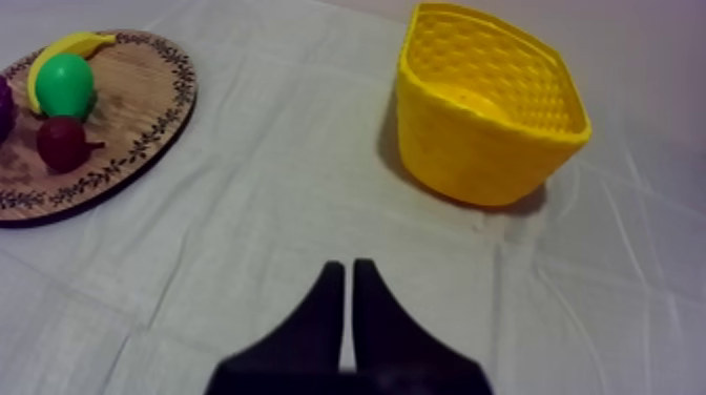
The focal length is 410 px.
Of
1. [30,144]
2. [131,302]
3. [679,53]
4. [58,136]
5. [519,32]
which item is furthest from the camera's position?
[679,53]

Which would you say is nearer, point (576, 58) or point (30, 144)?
point (30, 144)

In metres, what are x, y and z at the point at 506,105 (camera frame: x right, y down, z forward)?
(0.175, -0.116, 0.474)

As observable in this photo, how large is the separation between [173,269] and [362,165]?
0.626 ft

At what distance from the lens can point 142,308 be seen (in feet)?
0.794

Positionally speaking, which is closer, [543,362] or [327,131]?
[543,362]

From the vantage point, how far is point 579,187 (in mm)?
431

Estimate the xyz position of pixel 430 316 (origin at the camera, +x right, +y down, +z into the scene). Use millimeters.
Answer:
(48, 86, 288)

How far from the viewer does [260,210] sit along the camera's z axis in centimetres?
31.8

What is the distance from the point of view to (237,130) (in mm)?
370

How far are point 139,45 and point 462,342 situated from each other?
47.5 cm

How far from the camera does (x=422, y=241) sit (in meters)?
0.333

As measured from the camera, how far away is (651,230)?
1.363 feet

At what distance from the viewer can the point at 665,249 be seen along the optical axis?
0.400 meters

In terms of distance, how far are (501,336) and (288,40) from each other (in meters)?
0.426

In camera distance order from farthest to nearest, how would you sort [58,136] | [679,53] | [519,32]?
[679,53], [519,32], [58,136]

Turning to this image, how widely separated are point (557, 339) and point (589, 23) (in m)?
0.500

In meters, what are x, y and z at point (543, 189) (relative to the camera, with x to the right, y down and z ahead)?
(0.193, -0.010, 0.412)

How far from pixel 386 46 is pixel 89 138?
391 millimetres

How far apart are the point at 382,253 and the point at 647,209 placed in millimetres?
377

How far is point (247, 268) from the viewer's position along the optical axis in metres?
0.282

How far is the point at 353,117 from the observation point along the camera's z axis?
41.7 cm

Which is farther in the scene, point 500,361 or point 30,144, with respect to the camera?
point 30,144
